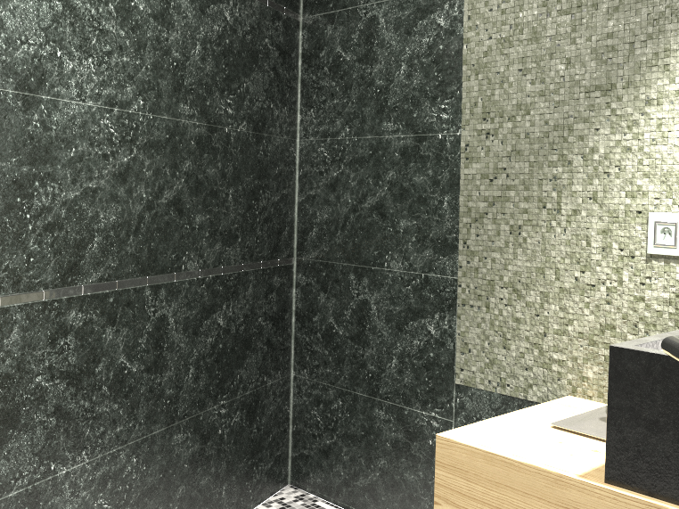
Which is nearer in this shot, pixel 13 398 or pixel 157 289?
pixel 13 398

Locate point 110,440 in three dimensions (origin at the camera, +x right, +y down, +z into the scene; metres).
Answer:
(-0.72, 0.60, 2.69)

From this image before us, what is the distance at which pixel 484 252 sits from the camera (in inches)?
111

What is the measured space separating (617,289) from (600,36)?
82 centimetres

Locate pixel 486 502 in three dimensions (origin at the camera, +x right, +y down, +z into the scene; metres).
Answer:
(0.38, 0.64, 2.01)

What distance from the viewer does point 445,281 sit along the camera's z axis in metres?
2.98

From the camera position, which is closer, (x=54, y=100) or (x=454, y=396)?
(x=54, y=100)

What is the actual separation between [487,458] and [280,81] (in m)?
2.10

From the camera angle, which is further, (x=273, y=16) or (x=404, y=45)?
(x=273, y=16)

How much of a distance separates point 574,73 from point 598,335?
2.86ft

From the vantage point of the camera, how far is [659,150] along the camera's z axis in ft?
7.39

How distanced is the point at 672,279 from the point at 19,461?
1.94 metres

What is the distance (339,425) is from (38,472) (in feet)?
4.55

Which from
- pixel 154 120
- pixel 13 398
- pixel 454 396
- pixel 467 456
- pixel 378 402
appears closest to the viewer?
pixel 467 456

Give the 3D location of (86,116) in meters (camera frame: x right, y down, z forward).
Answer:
(-0.75, -0.42, 2.50)

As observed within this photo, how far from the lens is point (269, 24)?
134 inches

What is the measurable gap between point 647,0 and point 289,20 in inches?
69.6

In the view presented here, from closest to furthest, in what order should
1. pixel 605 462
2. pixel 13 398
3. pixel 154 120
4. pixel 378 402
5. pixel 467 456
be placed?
pixel 605 462
pixel 467 456
pixel 13 398
pixel 154 120
pixel 378 402

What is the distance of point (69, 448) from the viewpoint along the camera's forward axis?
8.31 feet

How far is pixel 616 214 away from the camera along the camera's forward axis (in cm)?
238

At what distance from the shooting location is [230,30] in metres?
3.15

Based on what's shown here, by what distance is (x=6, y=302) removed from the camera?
2.29 m

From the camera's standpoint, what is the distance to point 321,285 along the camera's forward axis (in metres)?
3.60
